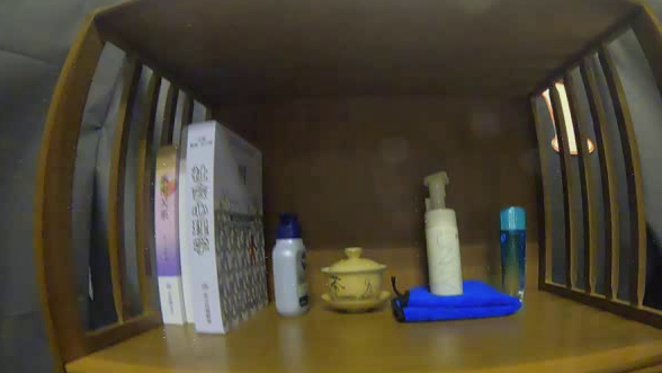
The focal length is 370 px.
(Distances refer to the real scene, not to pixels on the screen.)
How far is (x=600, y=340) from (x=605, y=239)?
0.525 feet

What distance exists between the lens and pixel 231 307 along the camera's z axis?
370mm

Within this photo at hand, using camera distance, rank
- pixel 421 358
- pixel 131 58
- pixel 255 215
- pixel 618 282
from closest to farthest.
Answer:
1. pixel 421 358
2. pixel 618 282
3. pixel 131 58
4. pixel 255 215

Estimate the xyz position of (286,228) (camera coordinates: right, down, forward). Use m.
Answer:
(-0.053, 0.056, 0.437)

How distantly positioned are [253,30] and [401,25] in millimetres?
160

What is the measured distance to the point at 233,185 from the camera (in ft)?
1.377

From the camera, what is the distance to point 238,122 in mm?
604

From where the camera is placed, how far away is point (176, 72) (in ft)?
1.486

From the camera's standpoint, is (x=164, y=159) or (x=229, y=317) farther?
(x=164, y=159)

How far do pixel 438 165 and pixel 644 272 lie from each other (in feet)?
1.156

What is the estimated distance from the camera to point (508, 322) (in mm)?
316

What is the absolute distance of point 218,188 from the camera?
0.377 m

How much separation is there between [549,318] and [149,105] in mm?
536

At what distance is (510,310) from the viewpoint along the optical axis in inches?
13.45

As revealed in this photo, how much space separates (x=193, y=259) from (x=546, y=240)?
48.9 cm

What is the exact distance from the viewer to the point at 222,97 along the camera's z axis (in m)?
0.565

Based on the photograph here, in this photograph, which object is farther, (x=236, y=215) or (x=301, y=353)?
(x=236, y=215)

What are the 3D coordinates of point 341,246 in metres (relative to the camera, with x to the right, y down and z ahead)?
(0.016, 0.101, 0.544)

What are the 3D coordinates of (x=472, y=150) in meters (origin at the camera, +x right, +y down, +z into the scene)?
(0.220, -0.074, 0.558)

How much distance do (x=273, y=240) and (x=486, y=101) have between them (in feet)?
1.423

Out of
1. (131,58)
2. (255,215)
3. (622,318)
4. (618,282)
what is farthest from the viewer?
(255,215)

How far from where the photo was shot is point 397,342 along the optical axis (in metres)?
0.289
